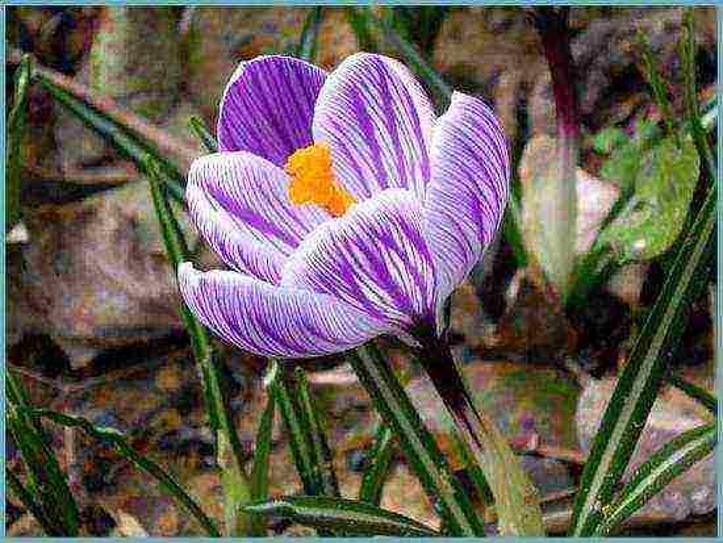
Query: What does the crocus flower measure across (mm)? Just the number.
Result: 56
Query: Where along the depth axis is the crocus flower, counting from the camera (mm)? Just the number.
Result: 266
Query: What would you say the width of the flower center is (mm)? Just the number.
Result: 8
